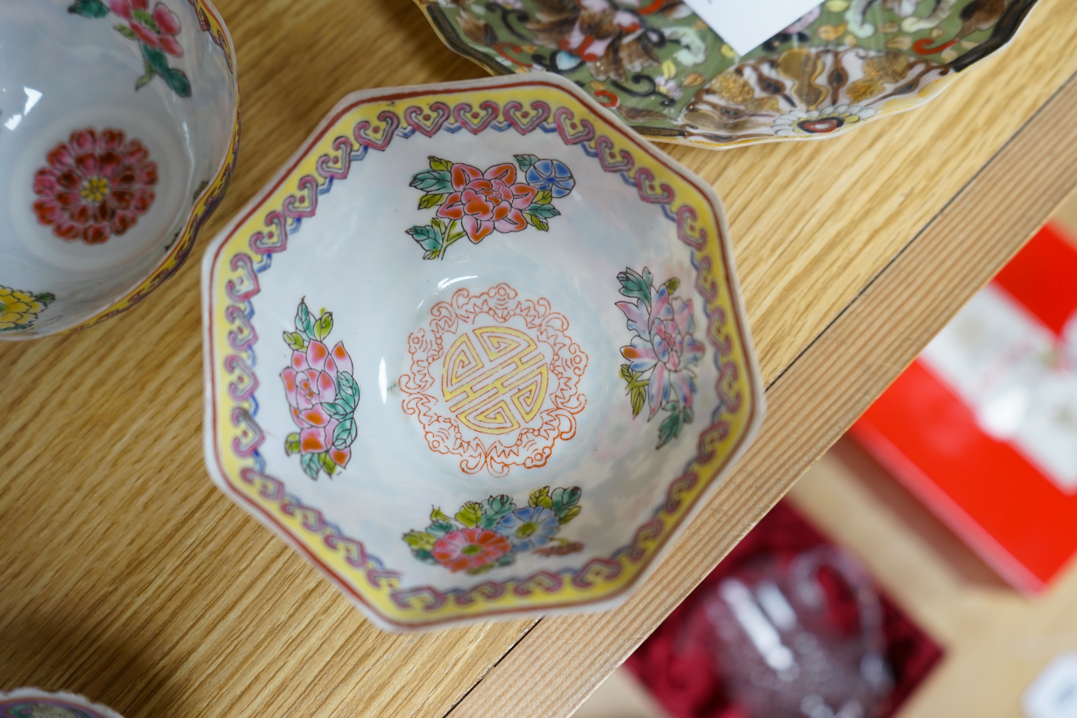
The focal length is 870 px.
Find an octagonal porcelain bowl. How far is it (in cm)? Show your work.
Pixel: (474, 352)
Opposite edges: (207, 408), (737, 300)
Size in the image = √((737 - 207)² + (408 - 300)²) = 541 px
Physical size ≈ 11.5 cm
Distance from the camera = focal length · physical size / size in the image = 870 · 11.5 / 541 = 18.5 cm
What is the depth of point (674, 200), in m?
0.173
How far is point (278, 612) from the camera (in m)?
0.191
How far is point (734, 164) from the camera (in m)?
0.202
